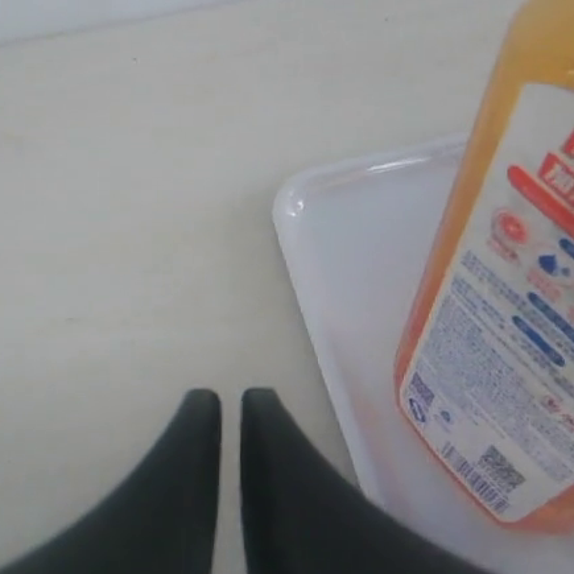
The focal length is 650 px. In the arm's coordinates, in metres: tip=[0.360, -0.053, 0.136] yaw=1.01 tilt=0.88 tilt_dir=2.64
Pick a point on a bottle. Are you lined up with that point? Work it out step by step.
Bottle: pixel (528, 359)
Where the gripper would land if lowered straight down: (267, 571)
Gap right in the image ≈ 0.074 m
Gap up in the image ≈ 0.040 m
Image right, in the arm's axes = (cos(yaw), sin(yaw)) = (cos(1.01), sin(1.01)) = (0.532, 0.847)
Image up, in the arm's axes = (-sin(yaw), cos(yaw)) = (-0.847, 0.532)
Move = gap right × image right + gap up × image up = 0.074 × (0.532, 0.847) + 0.040 × (-0.847, 0.532) = (0.005, 0.084) m
Goal = tip + move = (0.360, -0.053) + (0.005, 0.084) = (0.365, 0.031) m
Distance to move = √(0.005² + 0.084²) = 0.084 m
Lined up (within 0.02 m)? 0.084 ≥ 0.02, so no
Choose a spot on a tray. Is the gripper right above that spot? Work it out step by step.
Tray: pixel (355, 221)
Where the gripper would land if lowered straight down: (267, 571)
Gap right in the image ≈ 0.051 m
Gap up in the image ≈ 0.174 m
Image right, in the arm's axes = (cos(yaw), sin(yaw)) = (cos(1.01), sin(1.01)) = (0.532, 0.847)
Image up, in the arm's axes = (-sin(yaw), cos(yaw)) = (-0.847, 0.532)
Move = gap right × image right + gap up × image up = 0.051 × (0.532, 0.847) + 0.174 × (-0.847, 0.532) = (-0.120, 0.136) m
Goal = tip + move = (0.360, -0.053) + (-0.120, 0.136) = (0.240, 0.083) m
Distance to move = √((-0.120)² + 0.136²) = 0.181 m
Lined up (within 0.02 m)? 0.181 ≥ 0.02, so no
